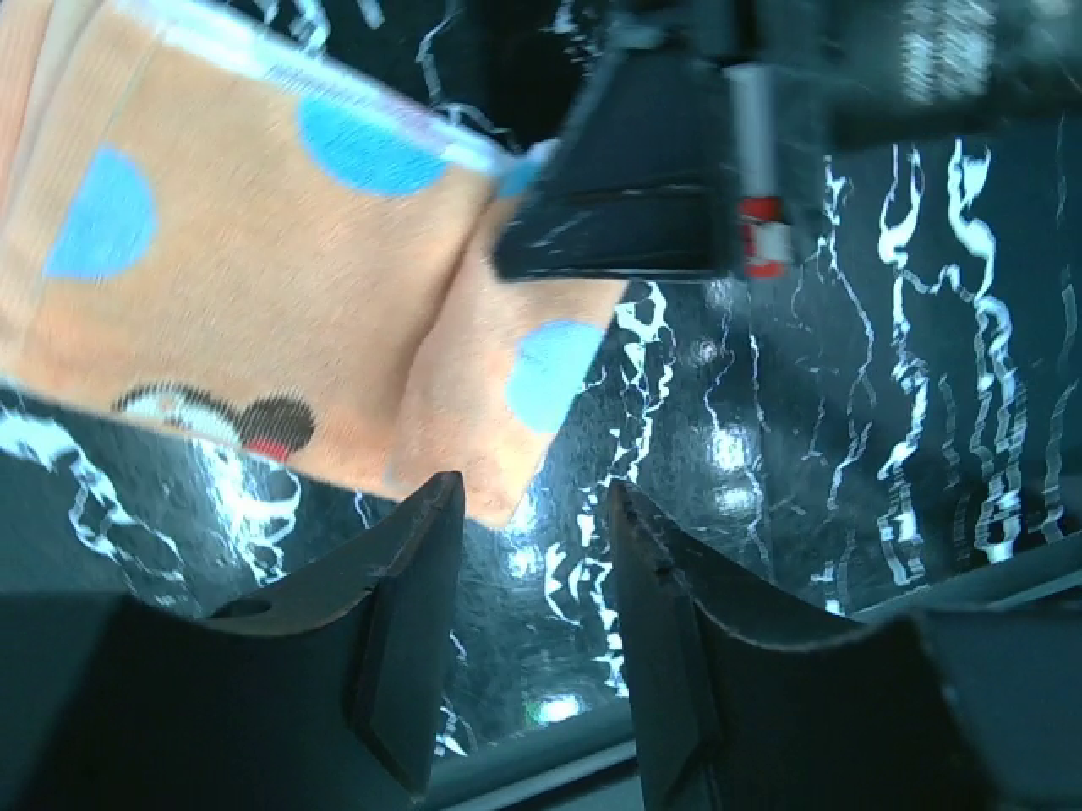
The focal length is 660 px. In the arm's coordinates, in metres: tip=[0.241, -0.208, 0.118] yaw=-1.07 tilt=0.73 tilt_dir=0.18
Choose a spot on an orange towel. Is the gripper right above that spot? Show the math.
Orange towel: pixel (245, 237)
Where the gripper would land: (474, 430)
Error right in the image ~ -0.069 m
Error up in the image ~ 0.061 m
Image right, in the arm's axes = (cos(yaw), sin(yaw)) = (cos(-1.07), sin(-1.07)) = (0.480, -0.877)
Image up, in the arm's axes = (-sin(yaw), cos(yaw)) = (0.877, 0.480)
Move = error right * image right + error up * image up = -0.069 * (0.480, -0.877) + 0.061 * (0.877, 0.480) = (0.020, 0.090) m
New position = tip + move = (0.241, -0.208) + (0.020, 0.090) = (0.261, -0.118) m
Length of the move = sqrt(0.020**2 + 0.090**2) = 0.092 m
Lined up (within 0.02 m)? 0.092 >= 0.02, so no
